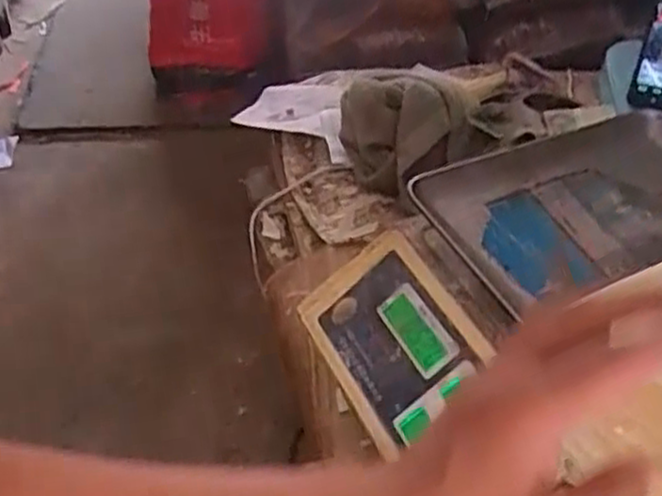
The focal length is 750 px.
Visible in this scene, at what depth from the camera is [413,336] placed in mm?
509

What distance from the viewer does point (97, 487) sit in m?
0.299

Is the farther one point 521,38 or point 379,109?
point 521,38

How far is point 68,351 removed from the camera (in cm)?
121.7

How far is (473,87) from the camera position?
34.52 inches

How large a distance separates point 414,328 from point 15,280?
3.357 feet

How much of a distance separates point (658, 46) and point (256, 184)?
0.412 meters

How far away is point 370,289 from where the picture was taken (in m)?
0.537

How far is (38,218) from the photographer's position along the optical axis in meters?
1.435

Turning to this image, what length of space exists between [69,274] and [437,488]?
1.140m

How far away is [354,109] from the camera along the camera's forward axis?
732 mm

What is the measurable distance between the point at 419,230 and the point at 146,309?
0.742 m

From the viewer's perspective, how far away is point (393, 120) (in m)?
0.707

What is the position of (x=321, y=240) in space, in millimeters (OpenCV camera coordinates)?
(-9, -7, 697)

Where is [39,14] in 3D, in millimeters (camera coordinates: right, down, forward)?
(-820, -658, 2033)

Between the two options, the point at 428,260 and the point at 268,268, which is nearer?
the point at 428,260

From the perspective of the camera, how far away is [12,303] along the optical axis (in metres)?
1.272

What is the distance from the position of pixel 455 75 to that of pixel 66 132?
38.82 inches

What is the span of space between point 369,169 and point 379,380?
0.271 m

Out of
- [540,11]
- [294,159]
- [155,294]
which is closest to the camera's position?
[294,159]

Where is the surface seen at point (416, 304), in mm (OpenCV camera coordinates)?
(57, 38, 514)

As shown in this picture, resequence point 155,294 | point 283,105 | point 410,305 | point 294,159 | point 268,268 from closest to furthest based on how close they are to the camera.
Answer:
point 410,305, point 268,268, point 294,159, point 283,105, point 155,294

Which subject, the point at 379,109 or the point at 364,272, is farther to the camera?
the point at 379,109
